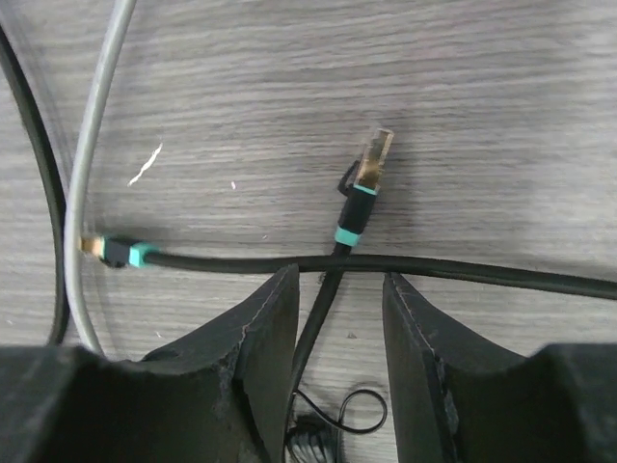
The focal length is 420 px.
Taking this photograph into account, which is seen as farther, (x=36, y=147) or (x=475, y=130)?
(x=36, y=147)

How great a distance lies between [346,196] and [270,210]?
3.3 centimetres

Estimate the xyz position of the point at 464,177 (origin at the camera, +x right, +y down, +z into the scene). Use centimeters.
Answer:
(5.6, -1.9, 14.6)

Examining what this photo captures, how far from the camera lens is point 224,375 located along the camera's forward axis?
2.53 inches

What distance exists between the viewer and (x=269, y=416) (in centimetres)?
9.8

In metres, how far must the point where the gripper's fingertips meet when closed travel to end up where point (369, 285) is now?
0.023

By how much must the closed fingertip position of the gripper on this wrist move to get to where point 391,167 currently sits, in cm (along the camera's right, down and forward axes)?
(2.1, -4.1, 0.4)

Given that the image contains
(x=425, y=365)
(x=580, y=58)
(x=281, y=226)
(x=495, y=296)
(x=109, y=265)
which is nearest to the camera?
(x=425, y=365)

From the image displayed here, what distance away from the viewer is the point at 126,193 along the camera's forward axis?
0.634ft

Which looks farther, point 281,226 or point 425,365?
point 281,226

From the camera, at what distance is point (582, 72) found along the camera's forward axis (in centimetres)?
12.7

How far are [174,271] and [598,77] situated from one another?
18.1 cm

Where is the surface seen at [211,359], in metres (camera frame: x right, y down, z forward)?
(-0.016, 0.022, 0.073)

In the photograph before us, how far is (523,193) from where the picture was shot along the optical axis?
140mm

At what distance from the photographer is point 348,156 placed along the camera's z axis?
15.7 centimetres

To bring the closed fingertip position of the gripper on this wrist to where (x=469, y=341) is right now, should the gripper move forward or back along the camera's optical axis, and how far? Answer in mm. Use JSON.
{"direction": "back", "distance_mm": 69}

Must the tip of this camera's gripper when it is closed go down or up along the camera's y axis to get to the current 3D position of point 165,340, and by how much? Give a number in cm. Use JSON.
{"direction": "down", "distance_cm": 3.5}

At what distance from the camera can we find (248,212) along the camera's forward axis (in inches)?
6.93

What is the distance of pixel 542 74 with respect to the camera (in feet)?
0.429

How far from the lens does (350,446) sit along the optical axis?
0.608ft

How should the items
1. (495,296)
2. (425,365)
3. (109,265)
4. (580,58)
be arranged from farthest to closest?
(109,265)
(495,296)
(580,58)
(425,365)

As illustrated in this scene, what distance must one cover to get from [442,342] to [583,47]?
11.1cm

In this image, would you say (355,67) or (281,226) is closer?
(355,67)

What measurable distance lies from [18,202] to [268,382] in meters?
0.182

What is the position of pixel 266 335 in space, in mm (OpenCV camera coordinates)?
(-9, 23, 95)

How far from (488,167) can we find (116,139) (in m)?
0.155

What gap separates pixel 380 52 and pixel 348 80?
0.58 inches
